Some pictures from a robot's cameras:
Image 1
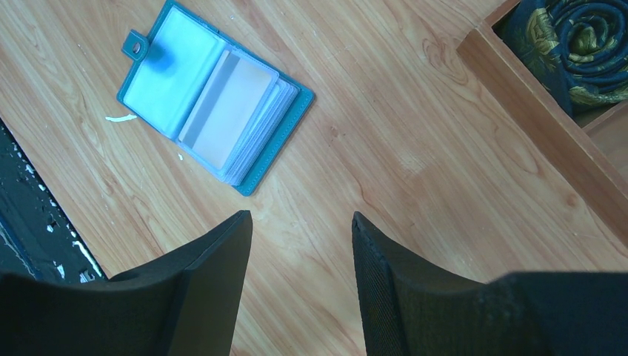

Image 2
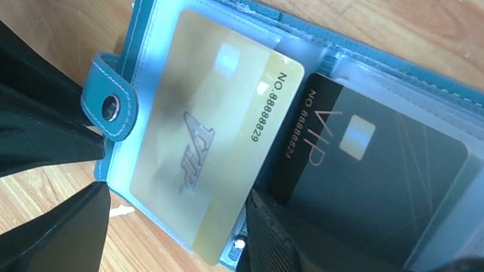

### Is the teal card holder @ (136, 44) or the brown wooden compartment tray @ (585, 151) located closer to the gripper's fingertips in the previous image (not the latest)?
brown wooden compartment tray

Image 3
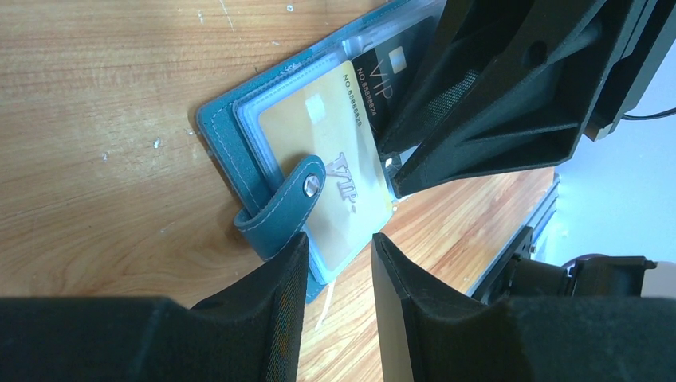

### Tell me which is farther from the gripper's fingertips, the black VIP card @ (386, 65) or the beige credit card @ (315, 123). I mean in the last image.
black VIP card

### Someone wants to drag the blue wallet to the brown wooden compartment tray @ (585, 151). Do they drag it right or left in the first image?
right

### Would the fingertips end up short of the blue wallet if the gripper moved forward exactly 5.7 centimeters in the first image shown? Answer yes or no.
yes

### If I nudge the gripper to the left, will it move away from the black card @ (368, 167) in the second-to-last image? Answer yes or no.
yes

